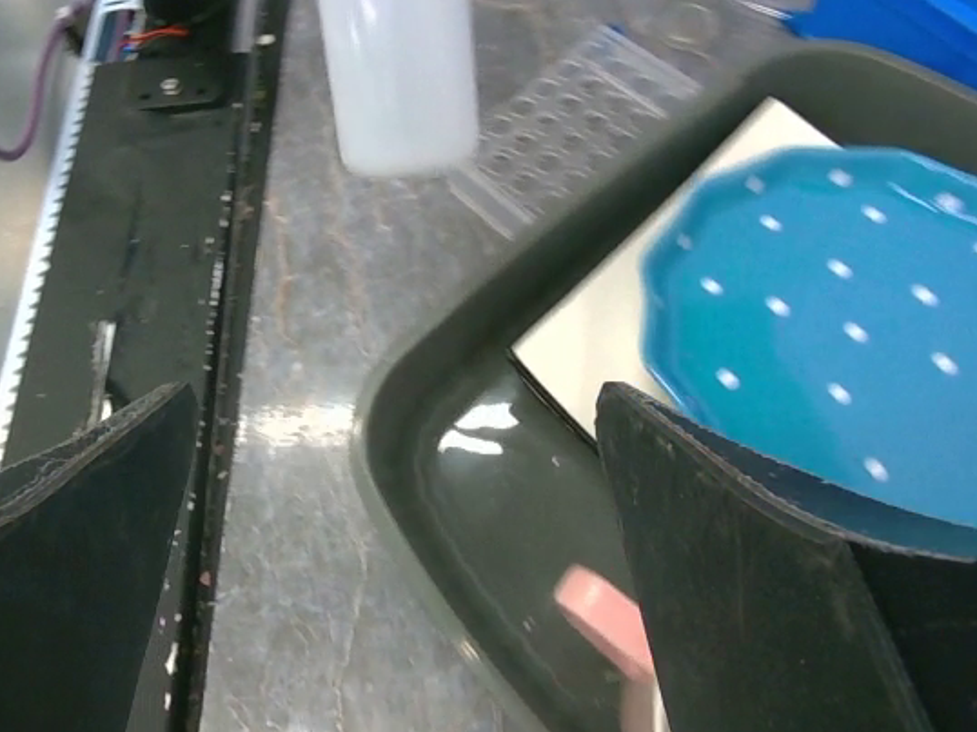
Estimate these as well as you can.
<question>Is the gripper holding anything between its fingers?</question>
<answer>No, the gripper's fingers are open with nothing held between them.</answer>
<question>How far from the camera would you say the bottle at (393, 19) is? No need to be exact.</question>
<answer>Its depth is about 25 cm.</answer>
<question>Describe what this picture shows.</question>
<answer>A robot gripper's dark fingers reach over a grey speckled countertop with a dark tray holding a blue dish with white dots, a cream-coloured flat item and a pink object, with a translucent white container and a clear plastic piece with rows of round marks behind.</answer>
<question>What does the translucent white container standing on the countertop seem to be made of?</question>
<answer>Plastic</answer>
